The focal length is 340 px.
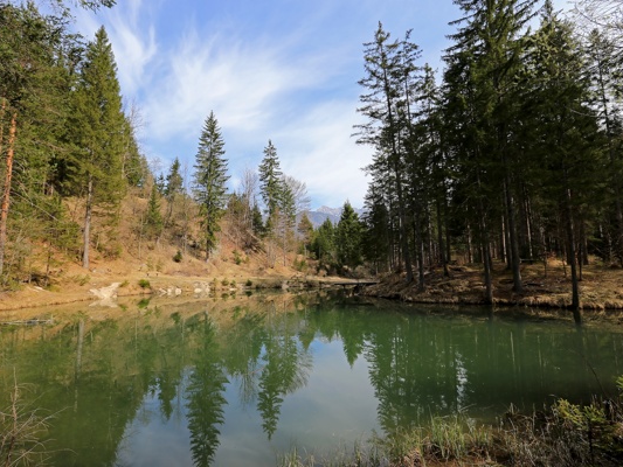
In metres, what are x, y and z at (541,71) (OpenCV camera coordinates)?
(10.64, -7.50, 16.17)

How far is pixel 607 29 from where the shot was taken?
4580 mm

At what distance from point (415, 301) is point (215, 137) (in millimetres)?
36894

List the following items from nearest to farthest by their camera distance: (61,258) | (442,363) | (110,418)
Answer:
(110,418), (442,363), (61,258)

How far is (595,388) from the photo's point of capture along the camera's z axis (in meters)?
6.70

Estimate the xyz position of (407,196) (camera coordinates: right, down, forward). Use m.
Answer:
(6.44, -2.49, 23.20)

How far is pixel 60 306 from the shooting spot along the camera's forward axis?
19.2 metres

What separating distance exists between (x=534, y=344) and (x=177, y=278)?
2989 cm

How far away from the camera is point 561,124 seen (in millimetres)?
16039

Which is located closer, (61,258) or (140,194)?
(61,258)

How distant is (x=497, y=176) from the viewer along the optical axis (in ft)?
59.3

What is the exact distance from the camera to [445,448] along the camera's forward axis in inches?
165

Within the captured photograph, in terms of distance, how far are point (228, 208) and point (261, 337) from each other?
45675 millimetres

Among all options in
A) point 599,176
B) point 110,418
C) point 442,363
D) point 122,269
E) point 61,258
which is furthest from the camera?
point 122,269

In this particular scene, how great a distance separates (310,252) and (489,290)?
4893 cm

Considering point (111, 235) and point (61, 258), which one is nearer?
point (61, 258)

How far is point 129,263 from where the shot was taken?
3287 centimetres

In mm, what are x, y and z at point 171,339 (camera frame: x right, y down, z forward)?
(-5361, 4032, 12646)

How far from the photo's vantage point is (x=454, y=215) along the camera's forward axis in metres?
19.9

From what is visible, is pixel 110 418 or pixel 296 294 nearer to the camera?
pixel 110 418

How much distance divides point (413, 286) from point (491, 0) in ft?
54.1

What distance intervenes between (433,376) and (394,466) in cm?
478

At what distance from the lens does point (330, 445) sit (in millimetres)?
4985
